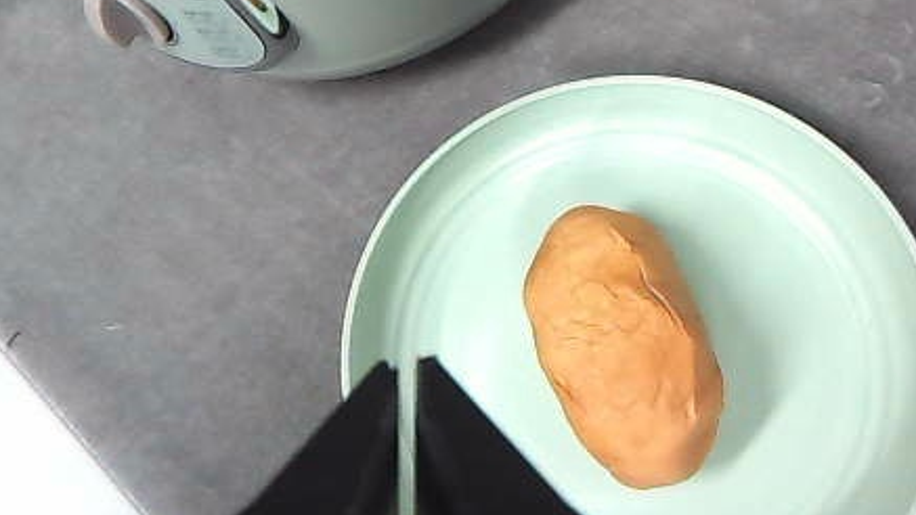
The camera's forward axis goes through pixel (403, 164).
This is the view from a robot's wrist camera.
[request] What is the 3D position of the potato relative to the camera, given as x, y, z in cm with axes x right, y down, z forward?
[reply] [7.0, 5.6, 29.8]
